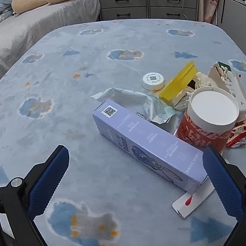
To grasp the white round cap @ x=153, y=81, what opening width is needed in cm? 3.8
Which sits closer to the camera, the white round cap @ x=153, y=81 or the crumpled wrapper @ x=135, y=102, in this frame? crumpled wrapper
